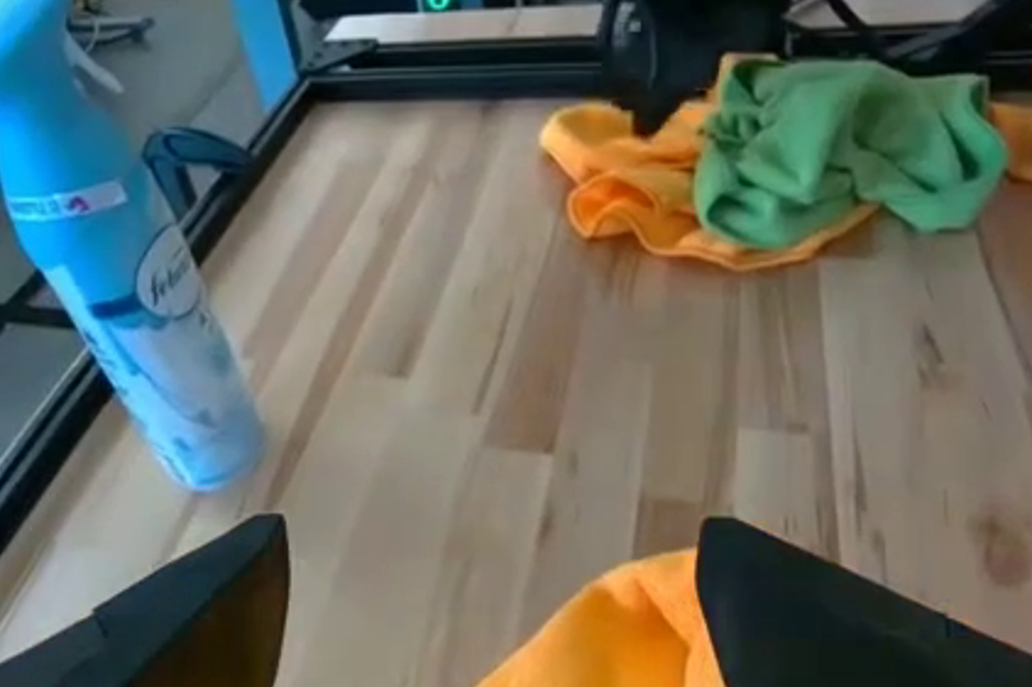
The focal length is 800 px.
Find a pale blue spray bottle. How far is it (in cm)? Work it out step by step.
Position in the image: (96, 228)
Endpoints: (39, 266), (167, 210)
Size in pixels = √((167 − 39)² + (266 − 210)²) = 140 px
Actual size ≈ 5.5 cm
Distance = focal length × actual size / size in pixels = 800 × 5.5 / 140 = 31.4 cm
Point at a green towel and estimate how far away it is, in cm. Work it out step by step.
Position in the image: (835, 133)
Endpoints: (706, 152), (1006, 159)
Size in pixels = √((1006 − 706)² + (159 − 152)²) = 300 px
Actual size ≈ 17.2 cm
Distance = focal length × actual size / size in pixels = 800 × 17.2 / 300 = 45.9 cm
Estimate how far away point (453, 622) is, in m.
0.352
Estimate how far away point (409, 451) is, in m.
0.423
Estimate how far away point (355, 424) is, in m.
0.441
